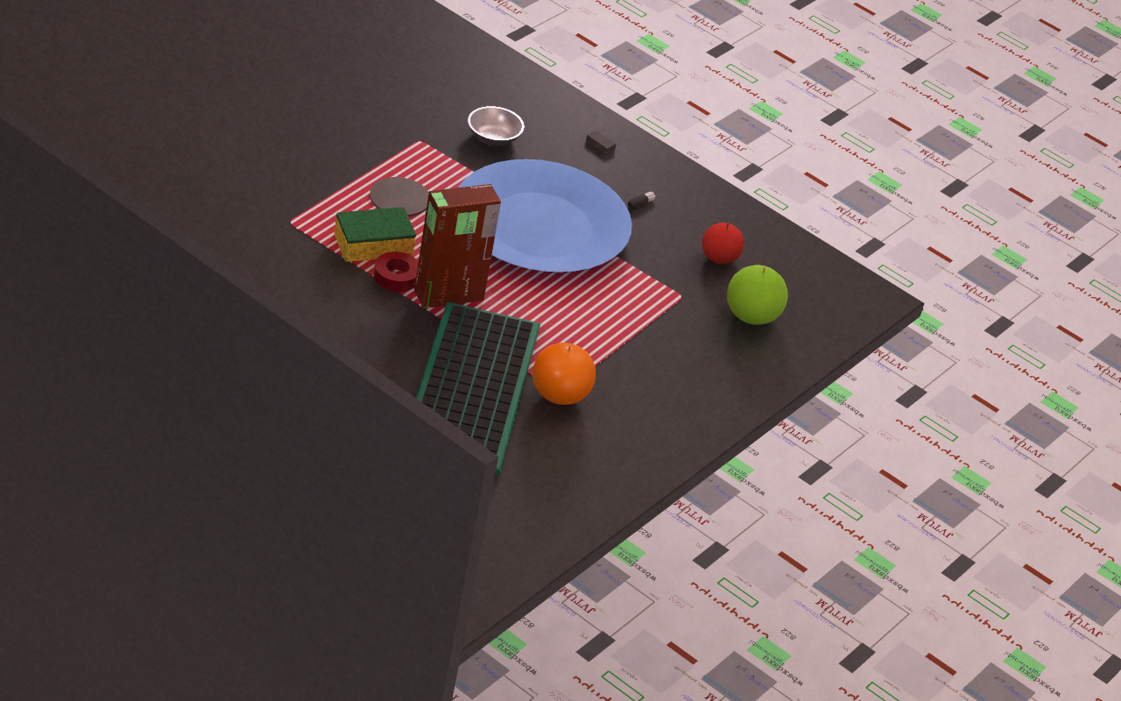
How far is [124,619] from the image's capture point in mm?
3350

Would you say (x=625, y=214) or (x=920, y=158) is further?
(x=920, y=158)

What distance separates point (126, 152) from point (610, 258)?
70.3 centimetres

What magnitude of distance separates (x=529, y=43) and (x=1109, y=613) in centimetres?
184.0

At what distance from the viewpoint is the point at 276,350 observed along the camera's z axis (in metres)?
2.855

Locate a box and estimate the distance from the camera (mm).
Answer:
(456,245), 3333 mm

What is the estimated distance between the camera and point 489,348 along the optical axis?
3.322m

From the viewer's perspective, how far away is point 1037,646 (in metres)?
4.246

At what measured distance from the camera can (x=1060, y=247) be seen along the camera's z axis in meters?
5.122

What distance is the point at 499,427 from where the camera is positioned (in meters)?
3.209

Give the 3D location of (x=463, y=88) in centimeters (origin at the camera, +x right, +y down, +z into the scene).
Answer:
(-14.7, -39.8, 379.6)

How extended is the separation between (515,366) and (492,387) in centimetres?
5.5

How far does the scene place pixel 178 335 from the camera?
297.2 centimetres

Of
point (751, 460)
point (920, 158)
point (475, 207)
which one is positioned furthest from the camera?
point (920, 158)

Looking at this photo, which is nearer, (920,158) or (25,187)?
(25,187)

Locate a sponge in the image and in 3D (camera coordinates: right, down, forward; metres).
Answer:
(374,233), at (-0.255, -0.160, 3.432)

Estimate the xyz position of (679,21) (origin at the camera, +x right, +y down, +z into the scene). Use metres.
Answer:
(0.263, -0.728, 5.541)

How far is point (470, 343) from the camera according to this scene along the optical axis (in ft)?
10.907

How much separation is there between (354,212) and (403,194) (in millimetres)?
126
